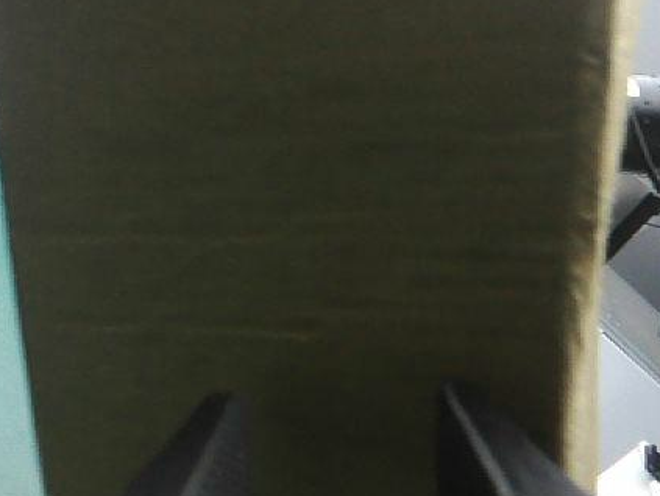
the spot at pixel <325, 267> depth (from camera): 11.9 centimeters
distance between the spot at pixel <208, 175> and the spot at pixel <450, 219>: 3.9 centimeters
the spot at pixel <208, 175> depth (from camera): 12.2 centimeters
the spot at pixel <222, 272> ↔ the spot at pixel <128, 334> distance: 2.2 centimeters
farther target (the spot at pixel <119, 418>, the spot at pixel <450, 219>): the spot at pixel <119, 418>
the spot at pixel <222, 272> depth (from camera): 12.5 centimeters
